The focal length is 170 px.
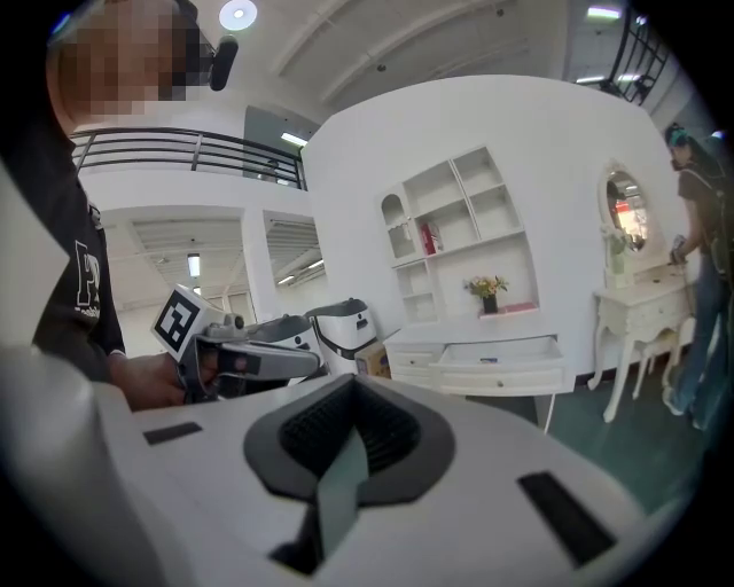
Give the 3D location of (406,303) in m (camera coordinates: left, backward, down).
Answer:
(-0.388, -1.439, 0.092)

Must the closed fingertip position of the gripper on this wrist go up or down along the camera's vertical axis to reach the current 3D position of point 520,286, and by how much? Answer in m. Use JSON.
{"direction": "up", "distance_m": 0.100}

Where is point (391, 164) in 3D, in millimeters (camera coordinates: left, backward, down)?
(-306, -1477, -1267)

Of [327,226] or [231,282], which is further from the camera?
[231,282]

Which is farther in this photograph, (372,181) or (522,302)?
(372,181)

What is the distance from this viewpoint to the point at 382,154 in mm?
1509

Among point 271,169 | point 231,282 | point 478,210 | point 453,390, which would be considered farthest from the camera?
point 231,282

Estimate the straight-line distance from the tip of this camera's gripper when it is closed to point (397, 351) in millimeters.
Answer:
1058

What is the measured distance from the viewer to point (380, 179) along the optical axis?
1.586 meters

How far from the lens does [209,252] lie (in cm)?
254.6

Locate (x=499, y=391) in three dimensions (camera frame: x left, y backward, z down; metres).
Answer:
(-0.540, -0.515, 0.386)

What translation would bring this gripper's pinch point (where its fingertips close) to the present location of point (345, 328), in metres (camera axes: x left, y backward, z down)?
(0.120, -1.338, 0.252)

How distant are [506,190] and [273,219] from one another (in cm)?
247.7

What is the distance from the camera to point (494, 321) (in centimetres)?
91.9

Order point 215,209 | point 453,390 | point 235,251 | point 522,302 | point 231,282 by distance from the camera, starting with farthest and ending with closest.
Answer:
point 231,282 > point 235,251 > point 215,209 > point 522,302 > point 453,390

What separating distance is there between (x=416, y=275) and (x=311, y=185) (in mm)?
2055

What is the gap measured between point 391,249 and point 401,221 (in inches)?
9.24

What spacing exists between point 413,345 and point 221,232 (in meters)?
2.968

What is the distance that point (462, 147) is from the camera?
1.054m

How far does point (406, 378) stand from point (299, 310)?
17.893 feet

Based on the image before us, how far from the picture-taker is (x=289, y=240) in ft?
10.702

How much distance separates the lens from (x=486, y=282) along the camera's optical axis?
94.6 centimetres

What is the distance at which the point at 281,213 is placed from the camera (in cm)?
201.0

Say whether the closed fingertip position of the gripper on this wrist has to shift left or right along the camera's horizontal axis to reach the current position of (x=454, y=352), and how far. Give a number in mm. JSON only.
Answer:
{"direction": "right", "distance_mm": 527}

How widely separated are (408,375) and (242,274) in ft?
15.512

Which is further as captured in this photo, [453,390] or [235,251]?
[235,251]

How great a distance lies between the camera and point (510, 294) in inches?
41.74
